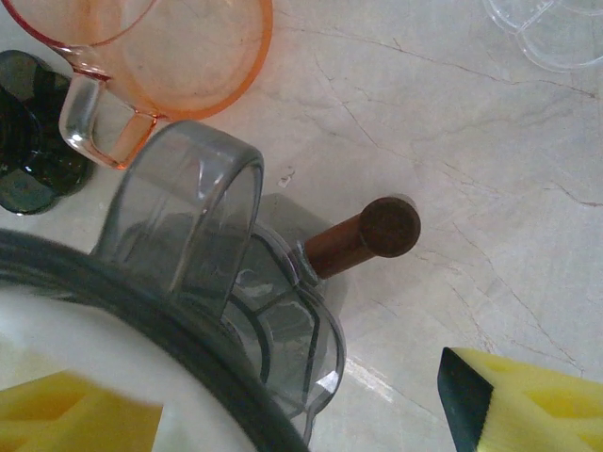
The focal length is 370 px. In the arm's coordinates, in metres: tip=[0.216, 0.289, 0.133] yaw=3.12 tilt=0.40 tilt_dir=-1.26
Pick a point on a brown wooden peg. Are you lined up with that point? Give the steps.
Brown wooden peg: at (363, 240)
Where the gripper would land: (331, 271)
Error right in the picture ≈ 0.015 m
Error up in the picture ≈ 0.029 m
Picture right, in the arm's axes = (cos(yaw), sin(yaw)) = (cos(3.12), sin(3.12)) = (-1.000, 0.022)
Picture up, in the arm's axes = (-sin(yaw), cos(yaw)) = (-0.022, -1.000)
Move = error right × picture right + error up × picture up = 0.015 × (-1.000, 0.022) + 0.029 × (-0.022, -1.000) = (-0.016, -0.029) m
Target = tip + move = (0.216, 0.289) + (-0.016, -0.029) = (0.200, 0.260) m
Distance to move = √((-0.016)² + (-0.029)²) = 0.033 m
Lined up (within 0.02 m)? 0.033 ≥ 0.02, so no
